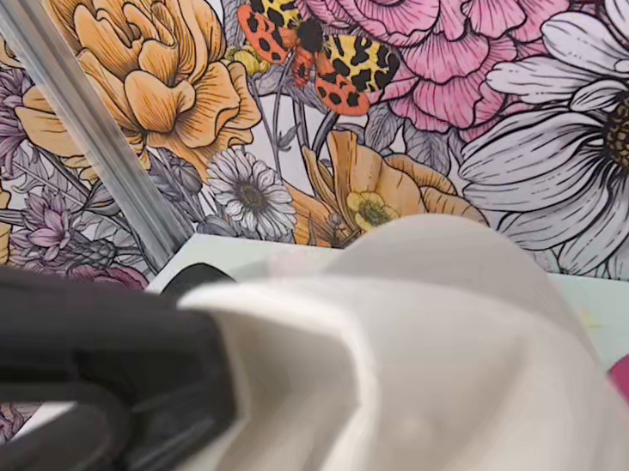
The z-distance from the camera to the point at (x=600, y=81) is 39.0 centimeters.
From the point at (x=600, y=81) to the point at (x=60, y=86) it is 55.3 centimeters.
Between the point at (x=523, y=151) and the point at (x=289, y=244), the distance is 30.5 centimeters.
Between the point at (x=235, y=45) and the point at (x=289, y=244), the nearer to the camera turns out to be the point at (x=235, y=45).
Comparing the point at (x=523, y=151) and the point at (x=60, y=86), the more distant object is the point at (x=60, y=86).
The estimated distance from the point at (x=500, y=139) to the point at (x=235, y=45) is 24.3 centimeters.
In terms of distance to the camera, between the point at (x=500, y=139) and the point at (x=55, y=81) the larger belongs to the point at (x=55, y=81).
